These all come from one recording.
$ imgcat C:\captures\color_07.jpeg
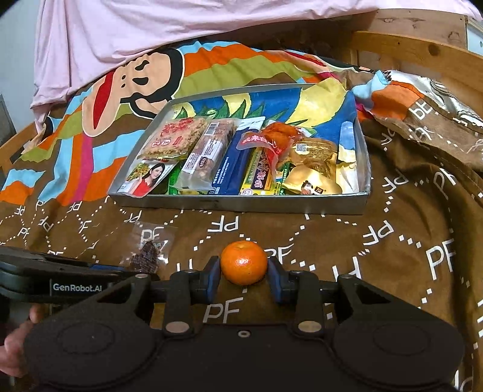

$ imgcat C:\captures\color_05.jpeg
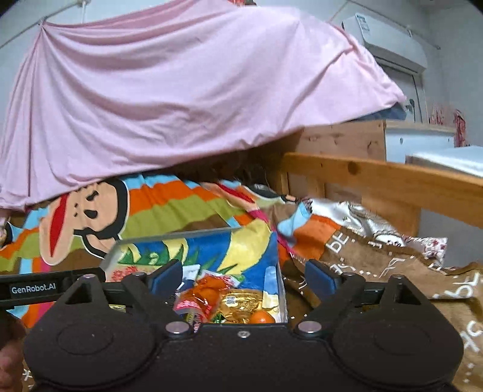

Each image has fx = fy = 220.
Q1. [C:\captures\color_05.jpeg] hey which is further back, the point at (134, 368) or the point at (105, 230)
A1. point at (105, 230)

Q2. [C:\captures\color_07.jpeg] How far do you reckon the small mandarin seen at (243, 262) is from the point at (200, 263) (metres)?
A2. 0.092

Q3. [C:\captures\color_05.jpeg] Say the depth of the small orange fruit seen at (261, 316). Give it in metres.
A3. 0.264

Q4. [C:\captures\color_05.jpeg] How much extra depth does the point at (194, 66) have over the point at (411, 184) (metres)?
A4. 0.291

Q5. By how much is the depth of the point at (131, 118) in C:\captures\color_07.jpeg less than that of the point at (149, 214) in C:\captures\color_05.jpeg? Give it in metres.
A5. 0.097

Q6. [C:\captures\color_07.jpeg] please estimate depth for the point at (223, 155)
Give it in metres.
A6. 0.306

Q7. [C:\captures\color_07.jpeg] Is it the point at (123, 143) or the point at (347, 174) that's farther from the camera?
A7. point at (123, 143)

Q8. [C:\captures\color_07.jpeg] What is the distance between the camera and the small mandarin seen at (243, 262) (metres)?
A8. 0.134

